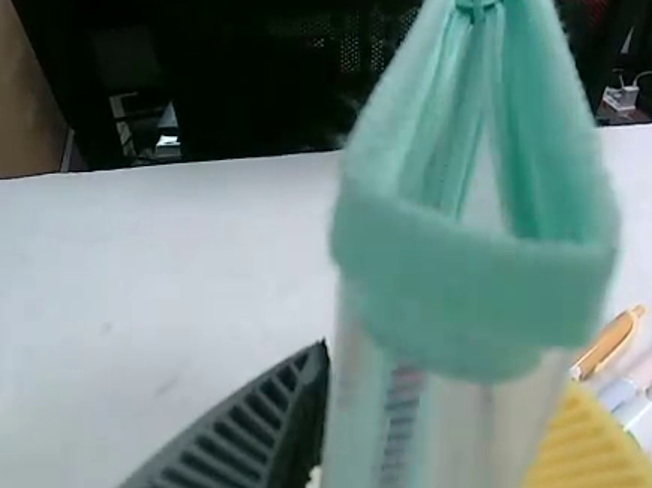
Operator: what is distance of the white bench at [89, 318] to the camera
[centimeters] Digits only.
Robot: 36.6
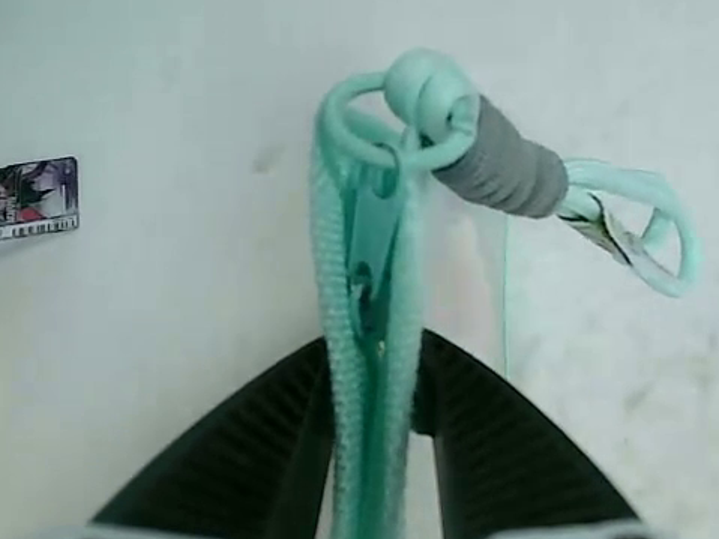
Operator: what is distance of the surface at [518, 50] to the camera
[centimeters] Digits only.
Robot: 34.0
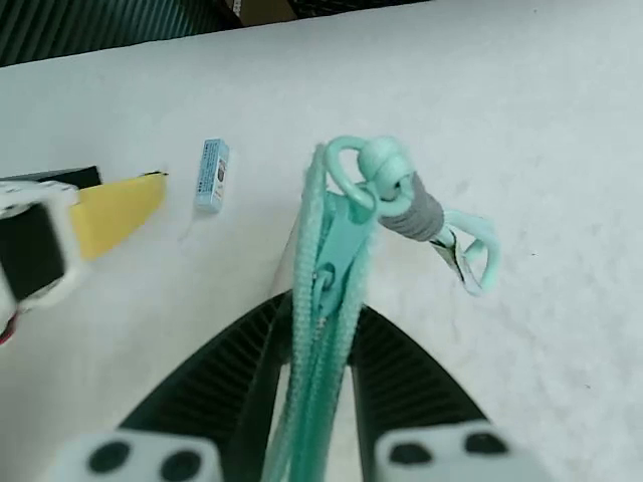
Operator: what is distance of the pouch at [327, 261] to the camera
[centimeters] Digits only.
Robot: 12.8
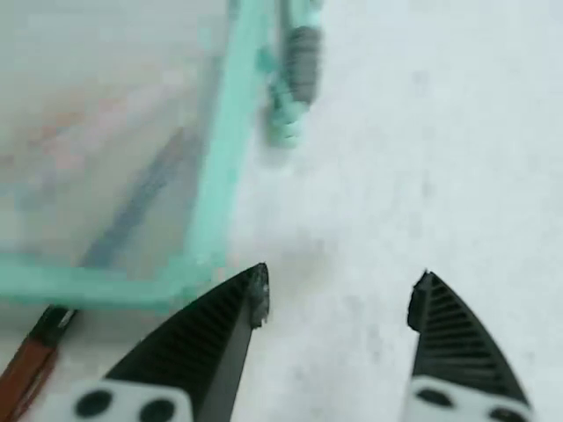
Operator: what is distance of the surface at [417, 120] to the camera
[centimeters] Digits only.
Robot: 18.7
